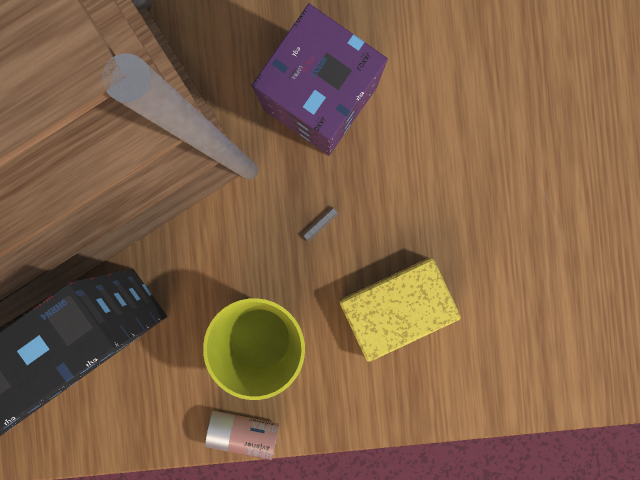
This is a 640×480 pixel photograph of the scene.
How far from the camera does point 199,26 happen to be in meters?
1.032

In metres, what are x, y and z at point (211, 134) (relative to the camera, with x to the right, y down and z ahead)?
(-0.057, -0.056, 0.603)

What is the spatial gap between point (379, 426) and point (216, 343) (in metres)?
0.174

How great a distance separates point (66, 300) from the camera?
0.770m

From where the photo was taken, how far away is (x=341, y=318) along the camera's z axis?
103.5cm

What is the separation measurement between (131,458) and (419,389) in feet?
0.885

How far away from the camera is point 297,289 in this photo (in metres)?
1.035

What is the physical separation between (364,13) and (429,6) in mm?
59

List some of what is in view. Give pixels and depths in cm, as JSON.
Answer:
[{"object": "battery", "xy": [241, 435], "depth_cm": 100.4}]

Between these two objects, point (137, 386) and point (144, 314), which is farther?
point (137, 386)

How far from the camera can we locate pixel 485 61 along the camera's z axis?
3.386 ft

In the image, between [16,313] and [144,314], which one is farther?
[16,313]

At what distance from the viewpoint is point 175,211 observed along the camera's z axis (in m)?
1.021

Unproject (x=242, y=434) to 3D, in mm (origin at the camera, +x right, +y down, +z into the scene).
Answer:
(-68, 172, 1004)

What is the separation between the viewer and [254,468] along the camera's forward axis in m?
1.871

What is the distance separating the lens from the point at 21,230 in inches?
23.62

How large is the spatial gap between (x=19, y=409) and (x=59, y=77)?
17.12 inches

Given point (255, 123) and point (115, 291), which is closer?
point (115, 291)
